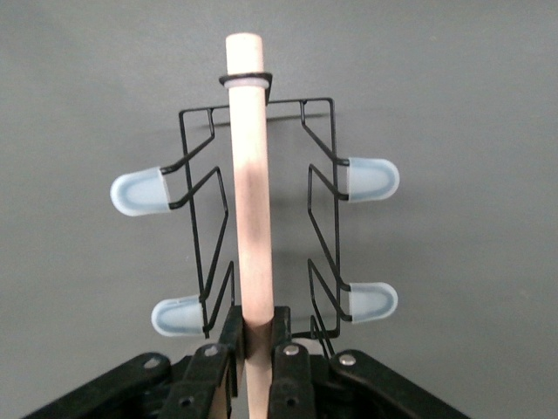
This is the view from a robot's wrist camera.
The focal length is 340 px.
Question: Is the rod at column 248, row 192 in front of the point at column 537, row 67, as seen from the camera?
Answer: Yes.

Question: In this picture, how far from the camera is the point at column 233, row 217? [inches]
Answer: It's 14.6 inches away.

Question: I need to know which is nearer the camera, the point at column 531, row 383 or the point at column 219, row 30.
Answer: It looks like the point at column 219, row 30 is nearer.

Question: Camera distance of the point at column 85, row 394? [inches]
Answer: Close to 3.8 inches.

Question: How much distance separates the camera from the point at column 426, row 312? [inches]
Answer: Close to 15.9 inches.

Question: From the camera, how far is the point at column 74, row 379? [inches]
Answer: Estimated at 16.2 inches.

